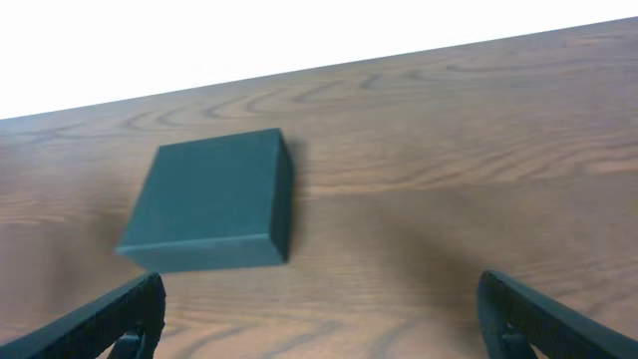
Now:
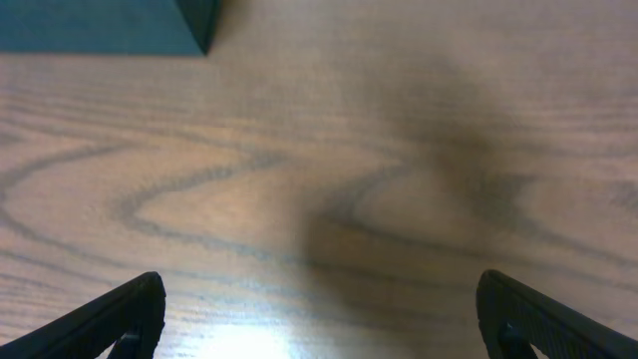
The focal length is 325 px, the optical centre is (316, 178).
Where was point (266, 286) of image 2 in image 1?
out of view
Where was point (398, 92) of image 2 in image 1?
[399, 275]
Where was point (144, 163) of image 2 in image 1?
[260, 336]
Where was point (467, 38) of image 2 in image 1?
[432, 236]
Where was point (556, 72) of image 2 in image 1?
[487, 252]
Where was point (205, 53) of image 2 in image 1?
[286, 262]
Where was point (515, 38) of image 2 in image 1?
[460, 233]
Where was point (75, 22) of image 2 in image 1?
[221, 259]
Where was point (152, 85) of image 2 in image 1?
[258, 285]
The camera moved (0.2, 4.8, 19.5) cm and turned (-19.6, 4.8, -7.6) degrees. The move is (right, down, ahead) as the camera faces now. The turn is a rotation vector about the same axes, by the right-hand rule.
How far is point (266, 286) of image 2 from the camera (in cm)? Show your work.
In image 1: out of view, so can't triangulate
Depth ≈ 18.8 cm
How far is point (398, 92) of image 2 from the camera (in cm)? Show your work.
In image 1: (399, 275)
Lens distortion: small
Without the rotation = (399, 275) rotated by (19.6, -4.8, 7.6) degrees = (362, 168)
Disparity in y = 168 - 92 = 76 px
Pixels from centre = 168 - 178 = -10 px
Depth = (focal length * move down - pixels from centre * move ahead) / disparity = (325 * 4.8 - (-10) * 19.5) / 76 = (1560 - (-195)) / 76 = 1755 / 76 = 23.1 cm
